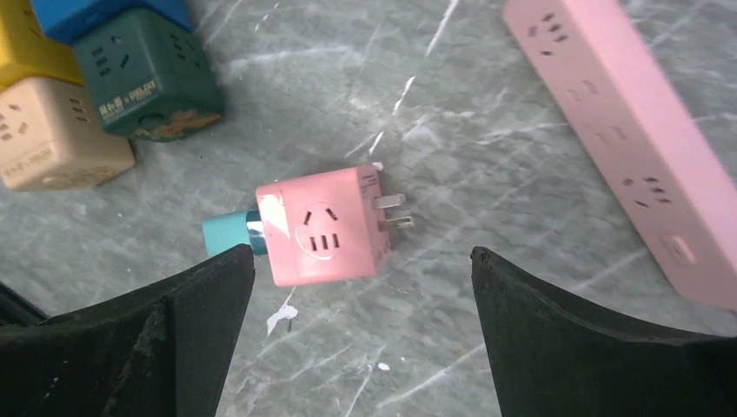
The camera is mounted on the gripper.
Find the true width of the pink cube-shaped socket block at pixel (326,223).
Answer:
2.8 in
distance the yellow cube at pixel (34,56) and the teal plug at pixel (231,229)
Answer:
6.4 in
